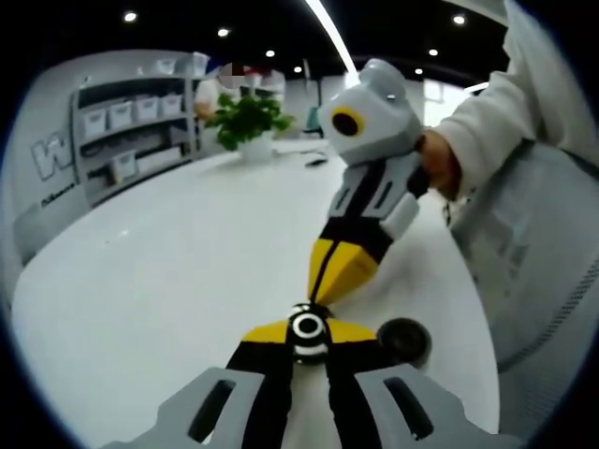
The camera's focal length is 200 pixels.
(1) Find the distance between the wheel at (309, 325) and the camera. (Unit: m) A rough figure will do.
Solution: 0.12 metres.
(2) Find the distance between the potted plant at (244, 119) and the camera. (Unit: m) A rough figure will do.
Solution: 0.64 metres.
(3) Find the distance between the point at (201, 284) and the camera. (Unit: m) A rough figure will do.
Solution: 0.18 metres.
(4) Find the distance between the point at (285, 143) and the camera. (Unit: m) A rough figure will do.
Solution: 1.38 metres.
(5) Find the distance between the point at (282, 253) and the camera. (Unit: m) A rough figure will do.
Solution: 0.22 metres.
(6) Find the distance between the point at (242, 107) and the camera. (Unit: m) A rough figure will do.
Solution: 0.63 metres.
